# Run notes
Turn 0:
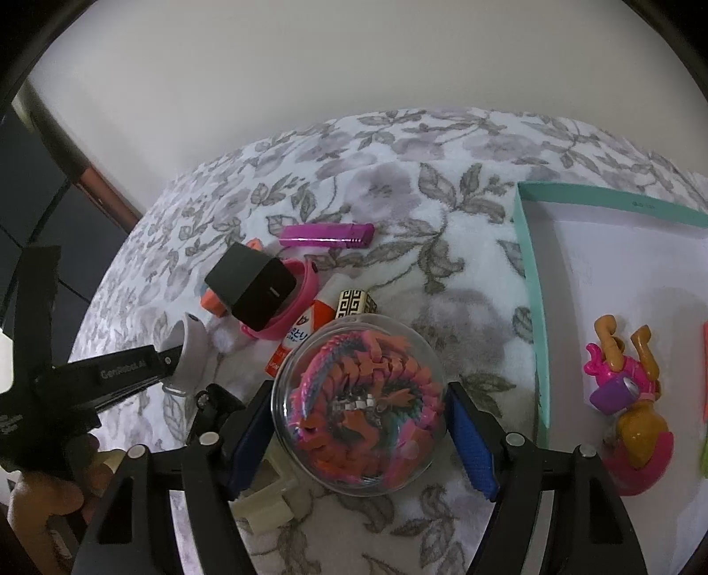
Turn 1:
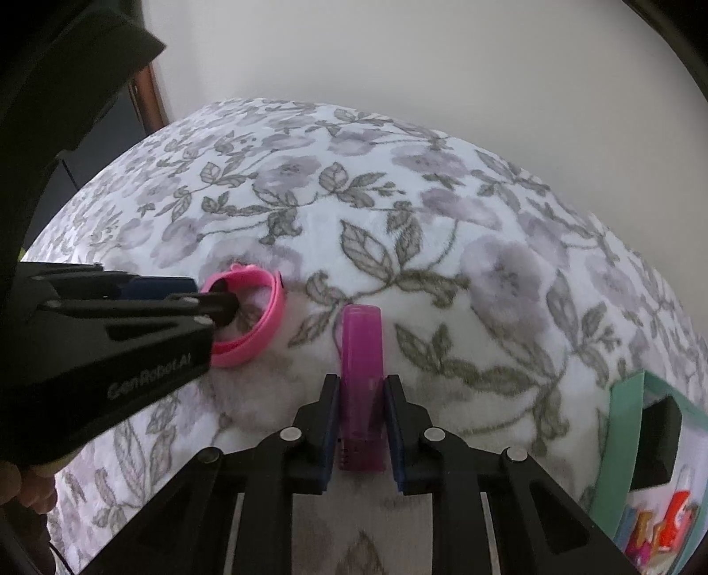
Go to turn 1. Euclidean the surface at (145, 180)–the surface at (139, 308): 33.0 cm
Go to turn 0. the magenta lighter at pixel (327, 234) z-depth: 19.3 cm
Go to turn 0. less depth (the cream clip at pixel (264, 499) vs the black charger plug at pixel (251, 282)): the cream clip
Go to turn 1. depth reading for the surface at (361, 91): 31.1 cm
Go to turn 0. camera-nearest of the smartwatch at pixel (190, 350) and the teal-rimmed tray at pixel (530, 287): the teal-rimmed tray
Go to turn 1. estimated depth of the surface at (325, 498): 9.9 cm
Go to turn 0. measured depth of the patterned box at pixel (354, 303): 14.4 cm
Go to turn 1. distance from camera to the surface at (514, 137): 23.6 cm
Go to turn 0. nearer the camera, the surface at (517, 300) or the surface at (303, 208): the surface at (517, 300)
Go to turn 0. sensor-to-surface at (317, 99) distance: 32.9 cm
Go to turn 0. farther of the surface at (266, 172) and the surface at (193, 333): the surface at (266, 172)
